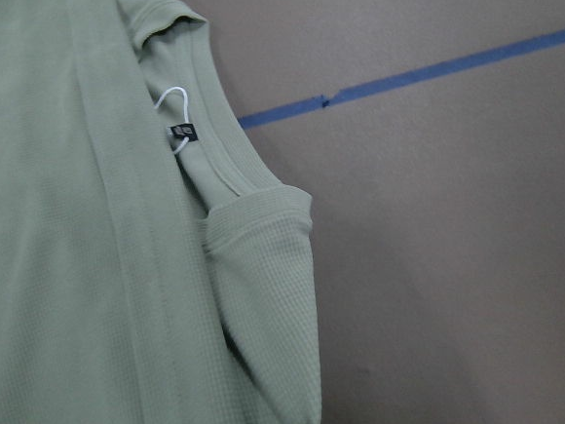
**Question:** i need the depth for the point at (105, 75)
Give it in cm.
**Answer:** 29.8

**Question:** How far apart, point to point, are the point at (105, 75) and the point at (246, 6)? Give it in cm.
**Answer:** 11.5

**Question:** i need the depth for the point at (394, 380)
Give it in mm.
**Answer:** 218

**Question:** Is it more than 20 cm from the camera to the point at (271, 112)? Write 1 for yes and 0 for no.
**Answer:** 1

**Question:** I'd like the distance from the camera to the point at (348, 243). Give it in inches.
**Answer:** 9.7

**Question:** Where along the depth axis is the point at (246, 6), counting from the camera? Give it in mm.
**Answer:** 333

